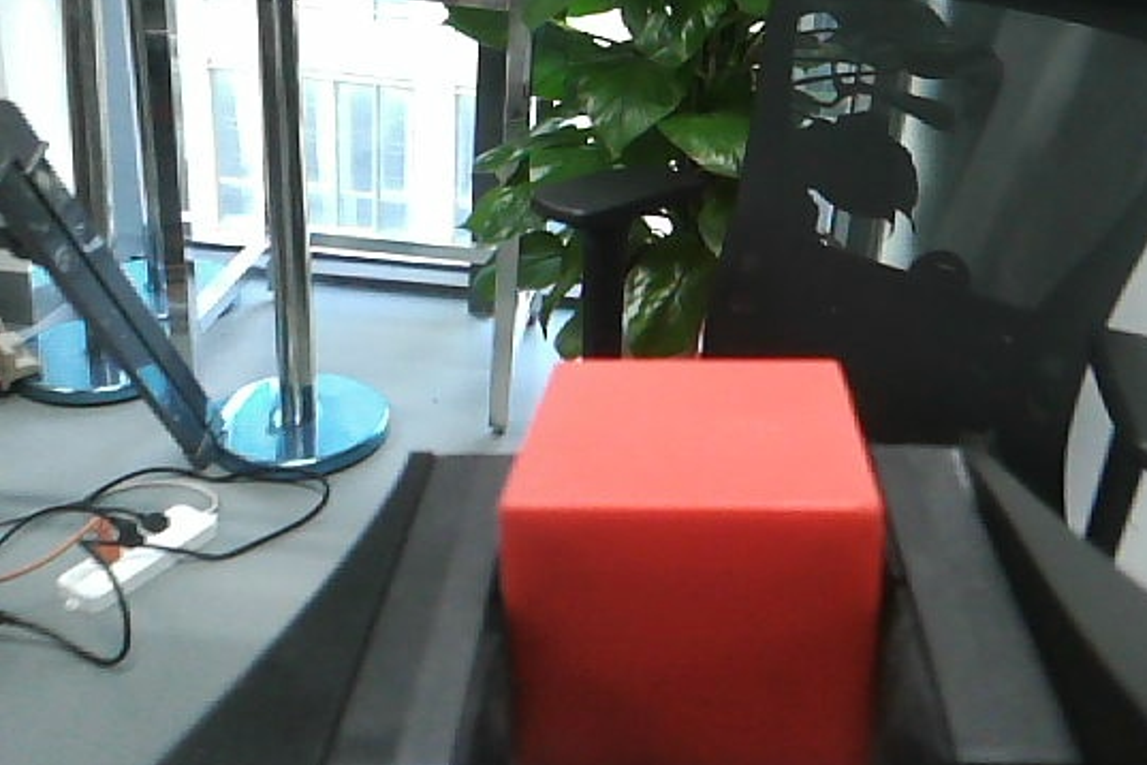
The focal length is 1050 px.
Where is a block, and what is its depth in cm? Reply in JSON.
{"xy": [690, 545], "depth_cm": 8.4}
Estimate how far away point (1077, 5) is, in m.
1.102
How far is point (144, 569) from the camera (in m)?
1.531
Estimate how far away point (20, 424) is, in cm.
189.7
